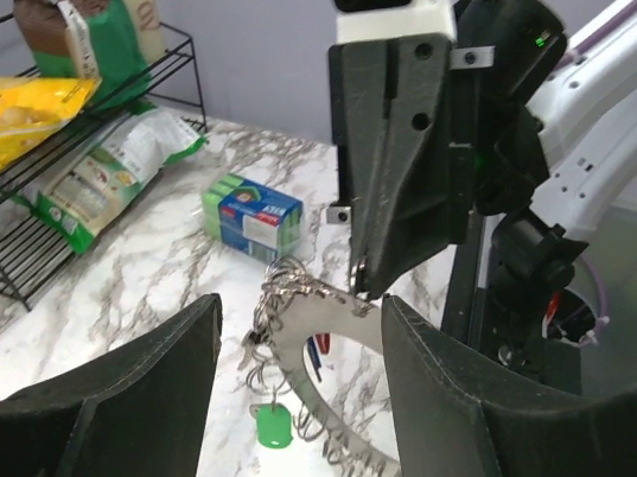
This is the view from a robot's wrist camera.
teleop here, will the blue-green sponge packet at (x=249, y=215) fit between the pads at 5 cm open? no
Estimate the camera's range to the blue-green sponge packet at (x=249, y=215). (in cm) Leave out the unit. 57.9
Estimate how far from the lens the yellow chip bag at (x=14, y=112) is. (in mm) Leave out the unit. 508
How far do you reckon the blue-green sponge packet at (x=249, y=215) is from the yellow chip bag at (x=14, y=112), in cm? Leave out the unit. 28.2
